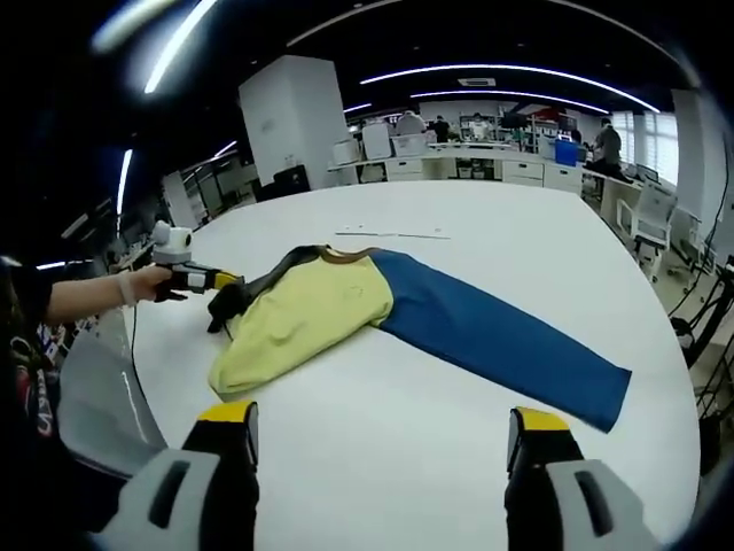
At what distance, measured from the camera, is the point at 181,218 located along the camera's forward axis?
427.3 cm

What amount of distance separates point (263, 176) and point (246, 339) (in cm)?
330.6

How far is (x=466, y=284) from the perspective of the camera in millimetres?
331

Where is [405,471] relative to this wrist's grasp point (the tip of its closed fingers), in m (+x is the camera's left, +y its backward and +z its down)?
(-0.010, -0.027, 0.085)

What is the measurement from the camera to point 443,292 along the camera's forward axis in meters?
0.322

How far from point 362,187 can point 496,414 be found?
3.584 ft

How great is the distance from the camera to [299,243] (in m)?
0.597

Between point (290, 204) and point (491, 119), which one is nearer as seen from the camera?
point (290, 204)

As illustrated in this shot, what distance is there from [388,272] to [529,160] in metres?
2.212

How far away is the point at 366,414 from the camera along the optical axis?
0.205m

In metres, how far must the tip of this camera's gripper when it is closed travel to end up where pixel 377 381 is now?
0.112

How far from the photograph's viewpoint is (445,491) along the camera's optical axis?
13.4 cm

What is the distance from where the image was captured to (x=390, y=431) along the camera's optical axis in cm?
18.8

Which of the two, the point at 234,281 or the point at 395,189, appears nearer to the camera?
the point at 234,281

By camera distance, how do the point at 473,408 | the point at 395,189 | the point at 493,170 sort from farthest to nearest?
the point at 493,170
the point at 395,189
the point at 473,408

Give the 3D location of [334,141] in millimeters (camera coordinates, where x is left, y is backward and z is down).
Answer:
(606, -2757, -2061)

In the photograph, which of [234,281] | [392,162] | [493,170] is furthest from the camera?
[493,170]

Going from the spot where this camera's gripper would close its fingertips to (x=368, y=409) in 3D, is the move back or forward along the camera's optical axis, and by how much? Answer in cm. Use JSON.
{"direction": "forward", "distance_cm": 8.2}

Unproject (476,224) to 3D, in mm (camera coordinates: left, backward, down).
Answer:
(-225, -513, -163)

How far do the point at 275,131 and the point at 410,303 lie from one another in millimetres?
3151

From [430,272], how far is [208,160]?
6.590m

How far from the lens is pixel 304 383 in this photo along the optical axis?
0.244 metres

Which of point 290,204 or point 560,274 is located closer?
point 560,274

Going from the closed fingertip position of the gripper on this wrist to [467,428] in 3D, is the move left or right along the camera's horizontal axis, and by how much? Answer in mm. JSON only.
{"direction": "right", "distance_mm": 64}

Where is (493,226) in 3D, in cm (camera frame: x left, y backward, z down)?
(-25.9, -49.1, -15.4)

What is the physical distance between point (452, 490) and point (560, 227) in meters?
0.585

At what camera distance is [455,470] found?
0.482 feet
